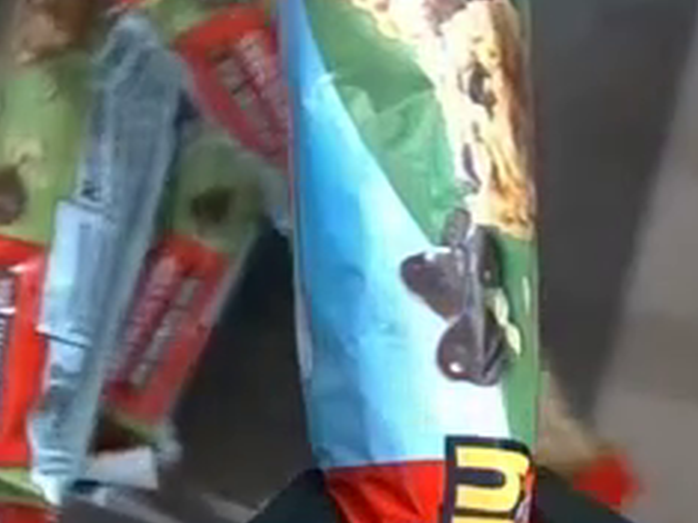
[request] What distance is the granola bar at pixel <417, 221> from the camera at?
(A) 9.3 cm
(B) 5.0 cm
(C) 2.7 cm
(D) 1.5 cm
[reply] A
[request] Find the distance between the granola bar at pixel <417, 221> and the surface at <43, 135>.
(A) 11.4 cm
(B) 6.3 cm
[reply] B
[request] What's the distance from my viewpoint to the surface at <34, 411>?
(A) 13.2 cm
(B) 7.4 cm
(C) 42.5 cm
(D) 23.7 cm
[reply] A
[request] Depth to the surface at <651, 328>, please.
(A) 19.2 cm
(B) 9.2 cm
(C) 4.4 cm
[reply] A
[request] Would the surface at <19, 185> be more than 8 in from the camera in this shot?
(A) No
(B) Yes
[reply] A
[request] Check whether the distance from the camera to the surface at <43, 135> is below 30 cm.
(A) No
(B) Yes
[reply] B
